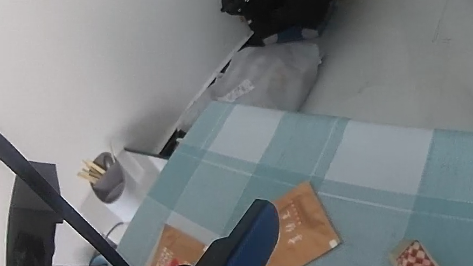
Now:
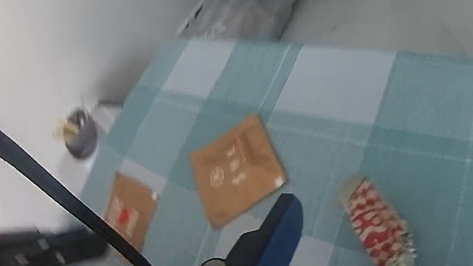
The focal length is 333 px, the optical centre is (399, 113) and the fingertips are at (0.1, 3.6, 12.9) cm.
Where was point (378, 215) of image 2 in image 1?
out of view
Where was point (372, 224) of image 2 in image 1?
out of view
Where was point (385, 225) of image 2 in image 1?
out of view
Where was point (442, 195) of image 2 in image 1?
out of view
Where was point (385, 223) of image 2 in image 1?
out of view
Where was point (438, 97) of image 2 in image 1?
[472, 170]
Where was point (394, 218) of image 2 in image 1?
out of view
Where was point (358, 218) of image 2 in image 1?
out of view
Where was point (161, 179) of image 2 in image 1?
[212, 235]
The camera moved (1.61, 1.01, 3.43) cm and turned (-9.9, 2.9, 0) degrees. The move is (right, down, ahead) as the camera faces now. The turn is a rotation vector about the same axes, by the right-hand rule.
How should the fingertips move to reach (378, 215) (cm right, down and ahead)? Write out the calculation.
In image 1: out of view, so can't triangulate
Depth by eye ~ 15.6 cm
Right of the camera ~ -1.0 cm
Down from the camera ~ 5.0 cm
Offset = (right, down, depth) - fingertips = (-1.0, 5.0, 15.6) - (0.1, 3.6, 12.9) = (-1.1, 1.4, 2.7) cm
Between the fingers? no
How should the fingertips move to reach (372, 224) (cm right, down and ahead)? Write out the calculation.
In image 1: out of view, so can't triangulate
Depth by eye ~ 15.5 cm
Right of the camera ~ -1.3 cm
Down from the camera ~ 5.4 cm
Offset = (right, down, depth) - fingertips = (-1.3, 5.4, 15.5) - (0.1, 3.6, 12.9) = (-1.4, 1.8, 2.6) cm
Between the fingers? no
